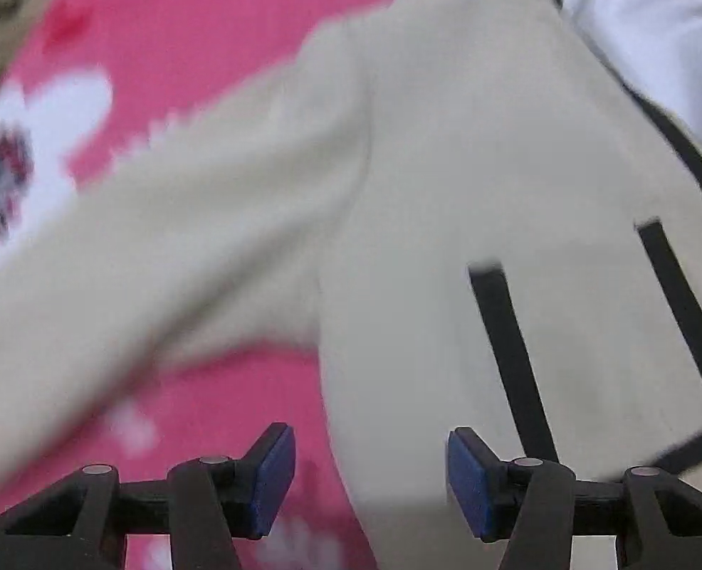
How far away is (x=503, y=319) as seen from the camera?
236mm

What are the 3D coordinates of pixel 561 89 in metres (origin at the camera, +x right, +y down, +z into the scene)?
(0.128, -0.122, 0.295)

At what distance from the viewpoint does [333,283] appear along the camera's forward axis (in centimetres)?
24.1

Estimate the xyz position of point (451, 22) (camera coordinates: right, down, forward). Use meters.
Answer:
(0.064, -0.172, 0.315)

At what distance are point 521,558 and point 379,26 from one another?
1.030ft

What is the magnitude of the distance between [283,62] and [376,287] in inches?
7.66

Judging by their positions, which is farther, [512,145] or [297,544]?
[512,145]

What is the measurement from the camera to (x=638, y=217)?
256mm

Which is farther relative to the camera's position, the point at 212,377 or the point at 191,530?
the point at 212,377

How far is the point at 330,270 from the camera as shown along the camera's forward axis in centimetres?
24.4

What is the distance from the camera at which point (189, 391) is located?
0.807 ft

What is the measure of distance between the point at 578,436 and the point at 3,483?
0.923 ft

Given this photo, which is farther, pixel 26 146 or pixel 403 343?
pixel 26 146

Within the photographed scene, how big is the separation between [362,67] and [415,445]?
20.9 cm

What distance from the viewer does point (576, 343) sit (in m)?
0.230

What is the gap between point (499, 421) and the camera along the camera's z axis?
0.218m

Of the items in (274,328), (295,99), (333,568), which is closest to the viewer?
(333,568)

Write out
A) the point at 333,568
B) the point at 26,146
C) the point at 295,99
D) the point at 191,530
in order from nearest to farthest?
the point at 191,530
the point at 333,568
the point at 295,99
the point at 26,146

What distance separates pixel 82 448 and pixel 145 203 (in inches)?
5.21

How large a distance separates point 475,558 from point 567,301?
0.125 meters

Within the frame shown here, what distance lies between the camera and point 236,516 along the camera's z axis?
0.097 metres

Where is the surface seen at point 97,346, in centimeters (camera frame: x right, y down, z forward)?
(-11.9, 2.8, 23.1)

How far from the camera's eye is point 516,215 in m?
0.259
